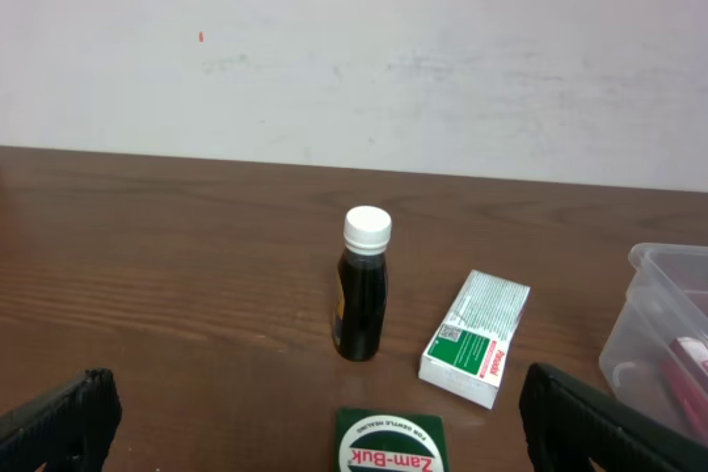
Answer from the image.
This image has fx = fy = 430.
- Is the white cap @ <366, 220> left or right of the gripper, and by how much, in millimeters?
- I'd say 36 mm to the right.
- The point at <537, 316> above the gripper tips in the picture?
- Yes.
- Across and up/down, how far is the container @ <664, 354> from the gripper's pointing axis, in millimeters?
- The alignment correction needed for the container @ <664, 354> in the gripper frame is 209 mm to the right and 99 mm down.
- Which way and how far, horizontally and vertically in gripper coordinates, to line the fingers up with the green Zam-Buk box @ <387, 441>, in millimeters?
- You'd move 44 mm to the right and 133 mm down.
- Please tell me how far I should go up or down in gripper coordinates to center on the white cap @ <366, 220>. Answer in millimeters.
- The up/down move of the end effector in its own frame that lines it up with the white cap @ <366, 220> is 36 mm down.
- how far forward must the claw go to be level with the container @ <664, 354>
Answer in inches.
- Around 4.8 in forward.
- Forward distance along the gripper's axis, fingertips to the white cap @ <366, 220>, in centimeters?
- 17.4 cm ahead.
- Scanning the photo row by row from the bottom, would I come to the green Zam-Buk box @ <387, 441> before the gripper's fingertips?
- Yes.
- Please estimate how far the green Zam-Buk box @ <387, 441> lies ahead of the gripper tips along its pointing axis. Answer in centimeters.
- 9.1 cm along the approach axis.
